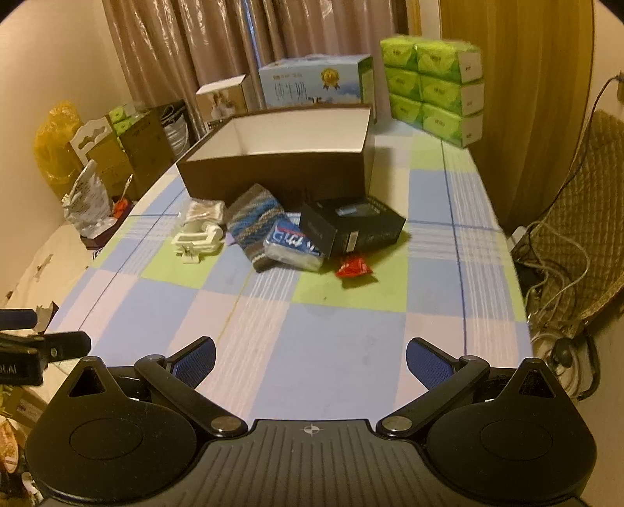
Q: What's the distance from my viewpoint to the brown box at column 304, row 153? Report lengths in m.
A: Roughly 0.410 m from the viewpoint.
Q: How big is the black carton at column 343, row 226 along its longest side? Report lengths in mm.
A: Somewhere around 145 mm.
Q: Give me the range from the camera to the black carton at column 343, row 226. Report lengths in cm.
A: 34.9 cm.
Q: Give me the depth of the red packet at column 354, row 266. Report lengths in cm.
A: Close to 36.9 cm.
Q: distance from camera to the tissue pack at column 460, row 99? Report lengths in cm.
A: Around 49.4 cm.
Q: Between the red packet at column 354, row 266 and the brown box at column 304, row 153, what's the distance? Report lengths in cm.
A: Straight line: 18.5 cm.
